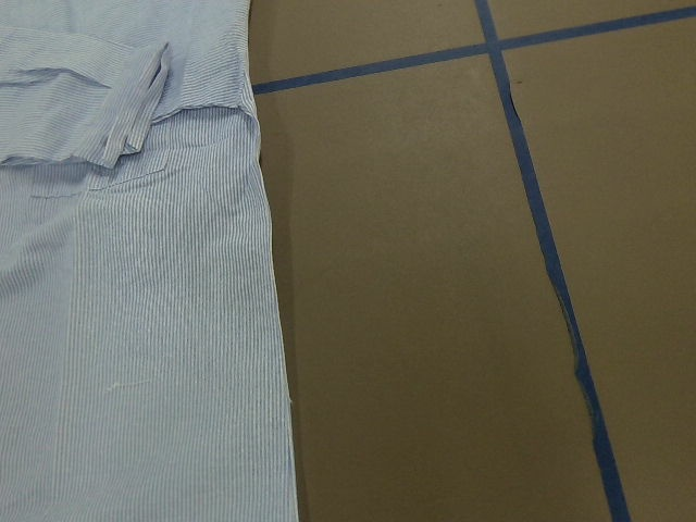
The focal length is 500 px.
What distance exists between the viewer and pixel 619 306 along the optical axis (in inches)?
12.52

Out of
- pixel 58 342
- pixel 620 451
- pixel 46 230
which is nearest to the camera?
pixel 620 451

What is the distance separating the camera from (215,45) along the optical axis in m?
0.413

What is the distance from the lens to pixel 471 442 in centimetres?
30.2

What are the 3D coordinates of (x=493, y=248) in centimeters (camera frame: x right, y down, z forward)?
(9.7, -0.7, 34.0)

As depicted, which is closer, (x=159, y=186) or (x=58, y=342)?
(x=58, y=342)

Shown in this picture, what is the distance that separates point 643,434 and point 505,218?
0.155 m

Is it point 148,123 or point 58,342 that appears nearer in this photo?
point 58,342

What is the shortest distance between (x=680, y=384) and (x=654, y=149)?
16.1cm

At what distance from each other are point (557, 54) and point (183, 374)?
36.2 cm

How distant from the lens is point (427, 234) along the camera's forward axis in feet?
1.147

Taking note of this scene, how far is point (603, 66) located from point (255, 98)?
270mm

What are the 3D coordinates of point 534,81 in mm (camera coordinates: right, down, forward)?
(140, -135, 381)

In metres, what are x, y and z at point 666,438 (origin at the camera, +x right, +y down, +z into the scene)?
(0.183, 0.104, 0.290)

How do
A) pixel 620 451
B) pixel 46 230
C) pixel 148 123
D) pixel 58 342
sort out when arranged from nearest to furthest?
pixel 620 451
pixel 58 342
pixel 46 230
pixel 148 123

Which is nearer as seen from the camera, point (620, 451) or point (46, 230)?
point (620, 451)

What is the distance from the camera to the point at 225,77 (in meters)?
0.404

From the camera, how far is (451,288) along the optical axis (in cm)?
33.4

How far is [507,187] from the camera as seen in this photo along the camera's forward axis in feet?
1.163

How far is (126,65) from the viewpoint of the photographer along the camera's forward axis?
42.5 cm

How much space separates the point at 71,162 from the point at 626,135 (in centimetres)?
41.8

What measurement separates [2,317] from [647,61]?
0.511m

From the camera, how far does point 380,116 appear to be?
0.387 m
